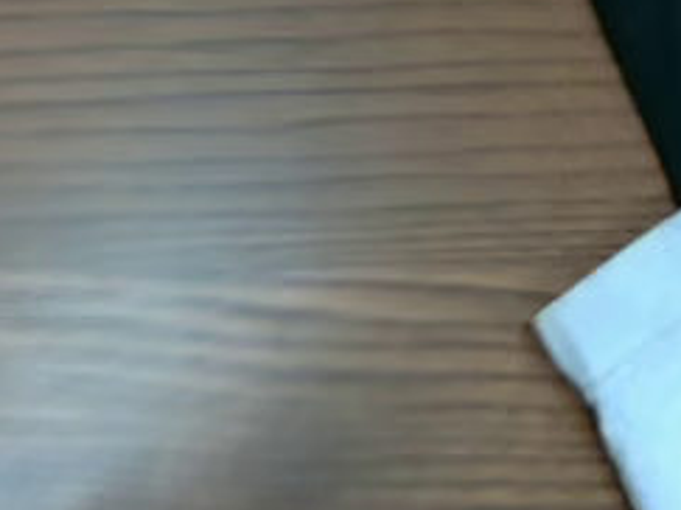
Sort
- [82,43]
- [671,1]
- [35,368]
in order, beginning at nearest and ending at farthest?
1. [35,368]
2. [82,43]
3. [671,1]

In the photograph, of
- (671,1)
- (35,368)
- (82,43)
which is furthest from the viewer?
(671,1)

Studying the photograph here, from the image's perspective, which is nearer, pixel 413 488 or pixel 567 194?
pixel 413 488

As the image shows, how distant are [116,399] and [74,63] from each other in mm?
106

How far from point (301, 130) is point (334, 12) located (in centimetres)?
4.3

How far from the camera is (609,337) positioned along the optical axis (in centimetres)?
28.6

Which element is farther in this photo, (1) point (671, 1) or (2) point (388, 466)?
(1) point (671, 1)

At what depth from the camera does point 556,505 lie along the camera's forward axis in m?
0.28

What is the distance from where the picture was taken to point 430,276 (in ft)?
0.95

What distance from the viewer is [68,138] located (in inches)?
10.86

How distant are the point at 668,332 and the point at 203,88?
0.534 ft

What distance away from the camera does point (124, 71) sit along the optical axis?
0.28 metres

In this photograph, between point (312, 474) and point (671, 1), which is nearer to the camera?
point (312, 474)

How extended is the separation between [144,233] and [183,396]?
0.05 metres

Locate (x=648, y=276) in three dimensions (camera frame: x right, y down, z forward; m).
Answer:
(0.095, 0.006, 0.290)

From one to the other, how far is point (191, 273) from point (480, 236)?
9.3 centimetres

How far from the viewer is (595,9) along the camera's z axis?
0.32 metres

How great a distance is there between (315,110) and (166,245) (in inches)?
2.57

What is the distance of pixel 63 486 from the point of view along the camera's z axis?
10.06 inches

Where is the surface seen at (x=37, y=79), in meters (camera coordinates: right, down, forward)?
(-0.095, -0.055, 0.278)

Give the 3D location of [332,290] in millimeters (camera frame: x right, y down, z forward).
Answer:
(-3, 11, 283)

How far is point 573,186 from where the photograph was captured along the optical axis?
12.06 inches

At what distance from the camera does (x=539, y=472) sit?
0.933ft
